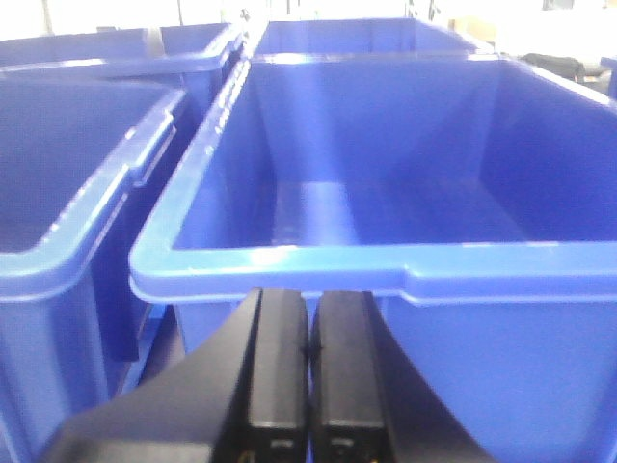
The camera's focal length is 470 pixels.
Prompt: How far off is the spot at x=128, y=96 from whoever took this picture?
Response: 0.511 m.

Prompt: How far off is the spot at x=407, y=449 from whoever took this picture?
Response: 0.063 m.

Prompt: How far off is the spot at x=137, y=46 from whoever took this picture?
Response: 0.792 m.

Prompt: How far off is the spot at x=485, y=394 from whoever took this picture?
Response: 0.243 m.

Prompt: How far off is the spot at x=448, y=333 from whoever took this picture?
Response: 0.218 m.

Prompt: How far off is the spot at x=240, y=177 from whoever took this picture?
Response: 0.440 m.

